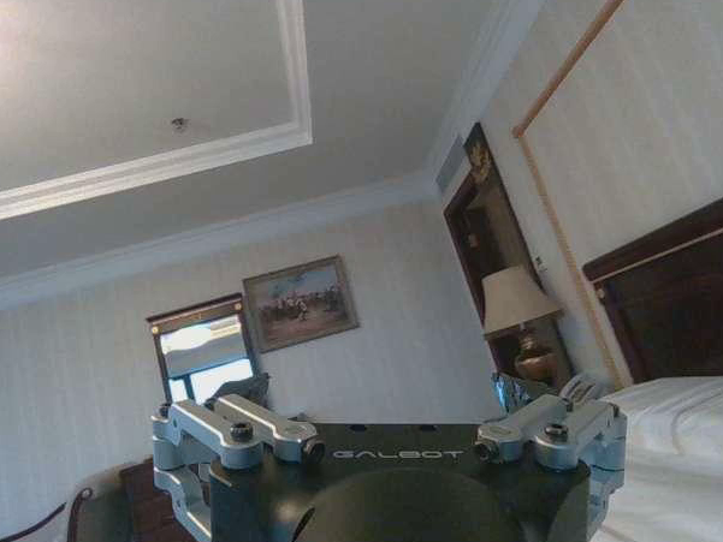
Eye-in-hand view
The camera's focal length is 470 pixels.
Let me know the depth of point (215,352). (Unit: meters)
about 3.56 m
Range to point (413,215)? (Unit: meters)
about 3.96 m
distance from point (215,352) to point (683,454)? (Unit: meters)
about 3.05 m
